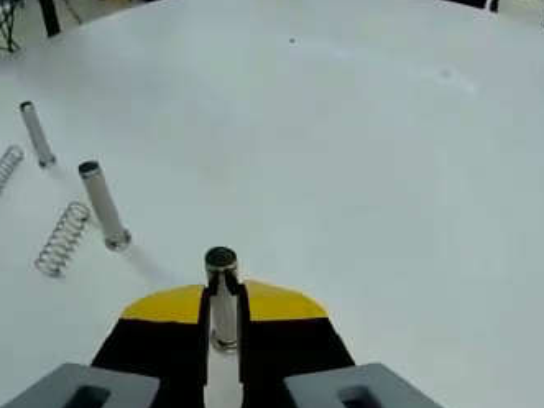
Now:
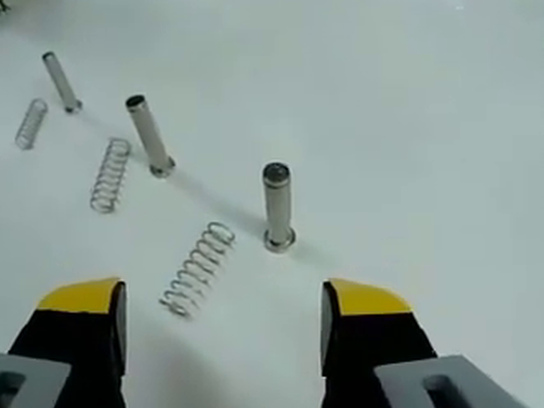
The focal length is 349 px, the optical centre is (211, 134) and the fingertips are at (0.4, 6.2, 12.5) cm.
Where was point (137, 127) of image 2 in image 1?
[89, 194]
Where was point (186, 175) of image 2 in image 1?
[141, 251]
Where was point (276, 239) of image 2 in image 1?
[224, 339]
